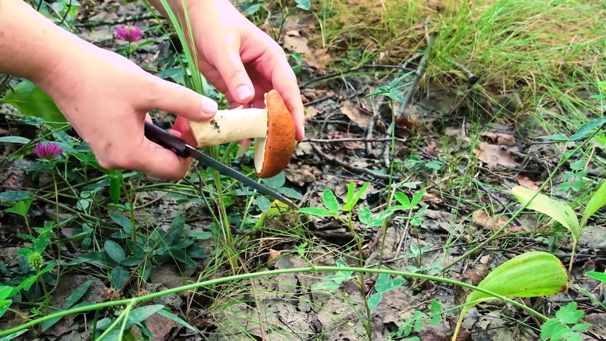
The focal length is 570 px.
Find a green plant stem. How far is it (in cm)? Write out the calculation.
Location: (510, 220)
Edge pixels: (414, 289), (590, 140)
Size in pixels = sqrt((590 - 414)^2 + (289 - 140)^2) = 231 px
Physical size: about 16.9 cm
Depth = focal length * physical size / size in pixels = 570 * 16.9 / 231 = 41.7 cm
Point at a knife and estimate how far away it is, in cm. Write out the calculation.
Location: (205, 159)
Edge pixels: (145, 128), (298, 207)
Size in pixels = sqrt((298 - 145)^2 + (207 - 128)^2) = 172 px
Physical size: about 11.5 cm
Depth = focal length * physical size / size in pixels = 570 * 11.5 / 172 = 38.1 cm
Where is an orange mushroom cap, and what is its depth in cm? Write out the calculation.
Location: (277, 136)
Edge pixels: (275, 175), (279, 93)
Size in pixels = sqrt((279 - 275)^2 + (175 - 93)^2) = 82 px
Physical size: about 5.7 cm
Depth = focal length * physical size / size in pixels = 570 * 5.7 / 82 = 39.6 cm
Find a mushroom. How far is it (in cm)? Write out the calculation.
Location: (255, 128)
Edge pixels: (187, 122), (294, 139)
Size in pixels = sqrt((294 - 187)^2 + (139 - 122)^2) = 108 px
Physical size: about 7.4 cm
Depth = focal length * physical size / size in pixels = 570 * 7.4 / 108 = 39.1 cm
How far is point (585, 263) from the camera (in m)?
0.444
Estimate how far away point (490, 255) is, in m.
0.462
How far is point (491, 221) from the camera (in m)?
0.492
